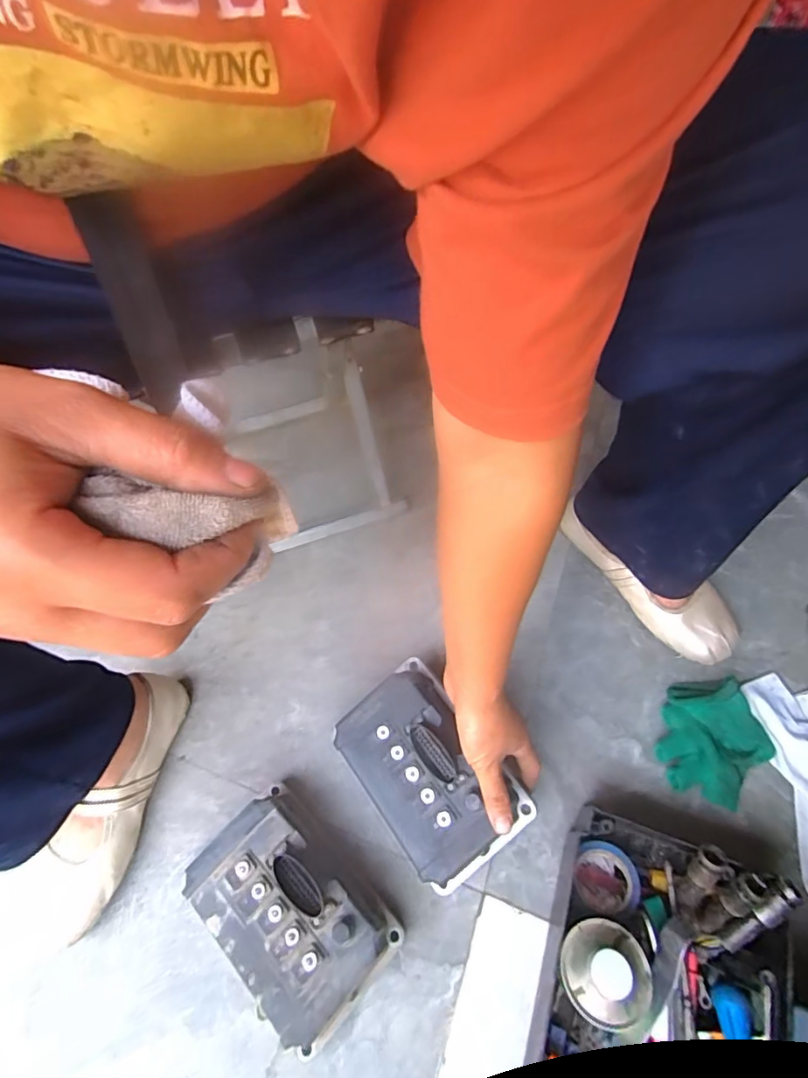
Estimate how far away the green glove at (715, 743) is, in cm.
54.1
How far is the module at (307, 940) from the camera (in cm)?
47.1
